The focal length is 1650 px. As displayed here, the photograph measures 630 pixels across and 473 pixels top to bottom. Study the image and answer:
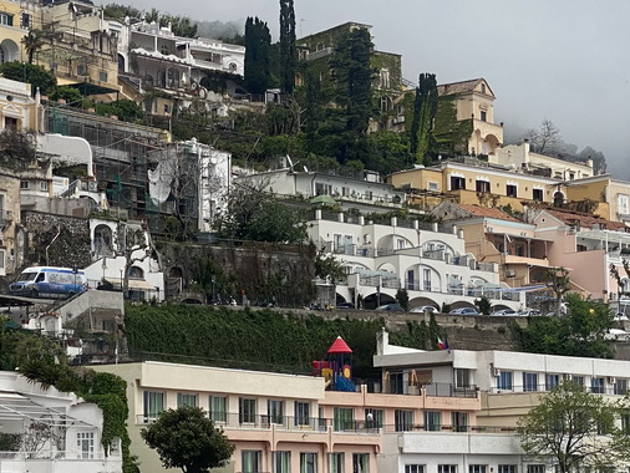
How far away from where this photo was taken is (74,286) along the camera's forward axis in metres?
69.1

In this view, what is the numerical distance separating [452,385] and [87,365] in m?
20.3

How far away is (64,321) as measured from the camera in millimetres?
65645

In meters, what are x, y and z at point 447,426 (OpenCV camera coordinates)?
(5.88, 8.42, 73.17)

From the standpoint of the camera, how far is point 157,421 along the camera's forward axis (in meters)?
57.2

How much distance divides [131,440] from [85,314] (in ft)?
32.7

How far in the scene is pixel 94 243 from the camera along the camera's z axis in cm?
7797

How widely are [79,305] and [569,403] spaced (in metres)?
21.5

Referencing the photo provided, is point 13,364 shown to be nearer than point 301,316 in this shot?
Yes

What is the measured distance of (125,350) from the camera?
67172 millimetres

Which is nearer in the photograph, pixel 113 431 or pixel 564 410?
pixel 113 431

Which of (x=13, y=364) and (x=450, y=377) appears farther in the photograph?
(x=450, y=377)

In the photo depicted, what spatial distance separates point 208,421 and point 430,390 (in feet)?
60.5

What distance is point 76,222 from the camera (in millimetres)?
78094

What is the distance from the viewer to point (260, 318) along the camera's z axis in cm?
7639

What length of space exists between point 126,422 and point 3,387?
5674mm

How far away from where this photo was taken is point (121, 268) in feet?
244

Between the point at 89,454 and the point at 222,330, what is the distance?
19265mm

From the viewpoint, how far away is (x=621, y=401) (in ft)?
252

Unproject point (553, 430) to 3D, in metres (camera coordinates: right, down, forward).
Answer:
(10.28, 8.36, 71.35)

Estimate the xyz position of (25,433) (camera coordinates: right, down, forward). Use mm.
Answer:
(-9250, 6306, 52430)
